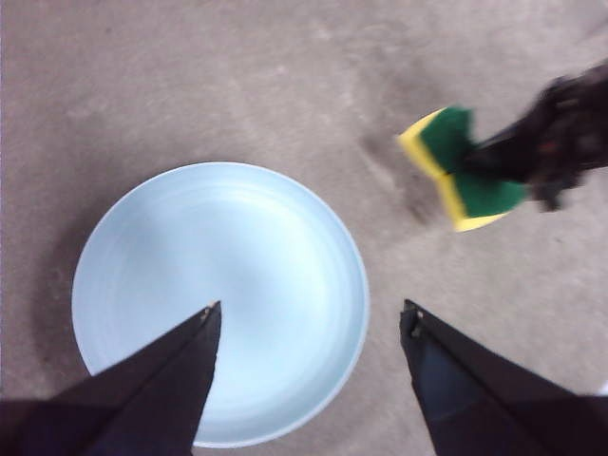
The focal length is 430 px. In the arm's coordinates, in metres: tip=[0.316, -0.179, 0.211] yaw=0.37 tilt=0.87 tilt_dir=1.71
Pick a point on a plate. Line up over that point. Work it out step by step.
Plate: pixel (233, 233)
Going straight down, the gripper lands at: (237, 403)
Offset right in the image ≈ -0.013 m
Offset up in the image ≈ 0.123 m
Image right, in the arm's axes = (cos(yaw), sin(yaw)) = (cos(0.37), sin(0.37)) = (0.932, 0.362)
Image up, in the arm's axes = (-sin(yaw), cos(yaw)) = (-0.362, 0.932)
Move = offset right · image right + offset up · image up = -0.013 · (0.932, 0.362) + 0.123 · (-0.362, 0.932) = (-0.057, 0.110) m
New position = tip + move = (0.316, -0.179) + (-0.057, 0.110) = (0.259, -0.069) m
Distance to move = √((-0.057)² + 0.110²) = 0.124 m
Lined up before the move (within 0.02 m)? 0.124 ≥ 0.02, so no
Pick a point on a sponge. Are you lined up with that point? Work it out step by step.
Sponge: pixel (476, 199)
Going straight down, the gripper lands at: (237, 403)
Offset right in the image ≈ 0.169 m
Offset up in the image ≈ 0.147 m
Image right, in the arm's axes = (cos(yaw), sin(yaw)) = (cos(0.37), sin(0.37)) = (0.932, 0.362)
Image up, in the arm's axes = (-sin(yaw), cos(yaw)) = (-0.362, 0.932)
Move = offset right · image right + offset up · image up = 0.169 · (0.932, 0.362) + 0.147 · (-0.362, 0.932) = (0.104, 0.198) m
New position = tip + move = (0.316, -0.179) + (0.104, 0.198) = (0.420, 0.019) m
Distance to move = √(0.104² + 0.198²) = 0.224 m
Lined up (within 0.02 m)? 0.224 ≥ 0.02, so no
